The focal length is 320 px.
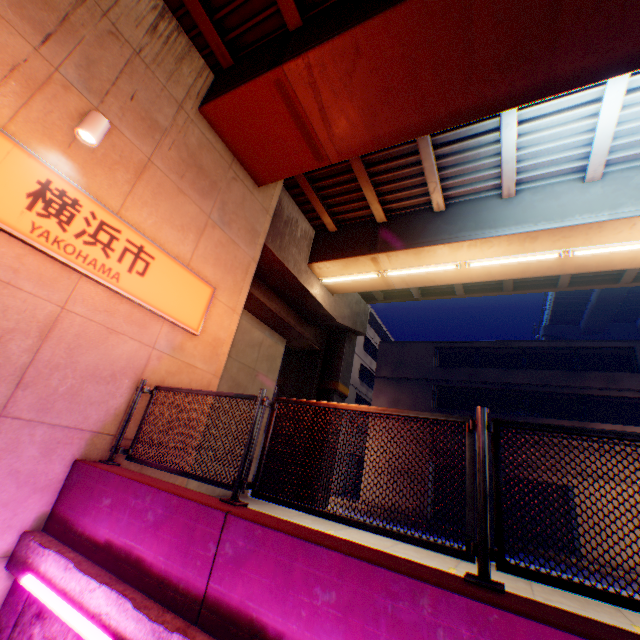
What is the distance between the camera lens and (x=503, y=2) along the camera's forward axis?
173 inches

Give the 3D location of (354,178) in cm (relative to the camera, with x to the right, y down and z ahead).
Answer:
(102, -418, 945)

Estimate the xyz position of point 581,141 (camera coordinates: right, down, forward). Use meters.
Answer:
(6.00, -4.10, 7.35)

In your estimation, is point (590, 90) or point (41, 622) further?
point (590, 90)

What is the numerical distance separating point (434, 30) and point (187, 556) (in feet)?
24.5

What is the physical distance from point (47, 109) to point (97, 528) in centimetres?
552

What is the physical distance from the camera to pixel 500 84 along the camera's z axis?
526cm

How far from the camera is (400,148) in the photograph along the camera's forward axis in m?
8.19

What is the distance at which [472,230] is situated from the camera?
8.68m

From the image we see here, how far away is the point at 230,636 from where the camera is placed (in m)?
2.60

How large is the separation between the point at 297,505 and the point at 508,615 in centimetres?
204

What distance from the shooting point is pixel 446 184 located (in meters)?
8.89

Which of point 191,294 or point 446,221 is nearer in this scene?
point 191,294

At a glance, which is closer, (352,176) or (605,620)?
(605,620)

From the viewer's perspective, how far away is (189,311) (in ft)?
20.4

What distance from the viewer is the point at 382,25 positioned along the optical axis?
16.0 feet

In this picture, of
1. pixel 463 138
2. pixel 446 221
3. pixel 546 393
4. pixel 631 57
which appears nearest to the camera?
pixel 631 57

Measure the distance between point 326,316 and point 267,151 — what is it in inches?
264

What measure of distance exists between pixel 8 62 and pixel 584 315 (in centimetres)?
5058

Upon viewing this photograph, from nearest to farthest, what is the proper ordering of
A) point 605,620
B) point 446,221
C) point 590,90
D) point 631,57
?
point 631,57
point 605,620
point 590,90
point 446,221

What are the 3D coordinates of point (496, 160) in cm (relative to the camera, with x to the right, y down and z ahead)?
(441, -399, 800)

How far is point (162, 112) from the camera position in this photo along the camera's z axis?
596cm

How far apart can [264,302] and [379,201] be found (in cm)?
504
